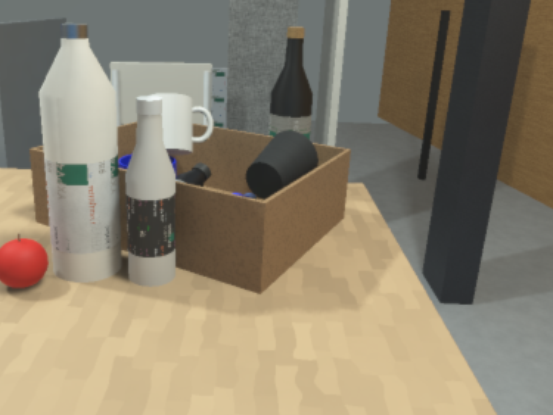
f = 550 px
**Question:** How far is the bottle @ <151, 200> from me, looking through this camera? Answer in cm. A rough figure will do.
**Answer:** Approximately 64cm.

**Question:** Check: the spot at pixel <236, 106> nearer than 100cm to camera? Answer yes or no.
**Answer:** No.

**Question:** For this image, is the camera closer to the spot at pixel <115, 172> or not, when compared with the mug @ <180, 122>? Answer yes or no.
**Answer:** Yes.

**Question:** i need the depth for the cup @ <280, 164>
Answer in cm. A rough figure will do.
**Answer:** Approximately 78cm.

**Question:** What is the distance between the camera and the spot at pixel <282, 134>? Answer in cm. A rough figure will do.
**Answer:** Approximately 83cm.

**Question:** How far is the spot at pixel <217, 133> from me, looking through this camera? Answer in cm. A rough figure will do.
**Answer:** Approximately 99cm.

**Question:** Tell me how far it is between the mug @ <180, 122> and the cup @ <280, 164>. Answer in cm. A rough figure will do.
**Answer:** Approximately 20cm.

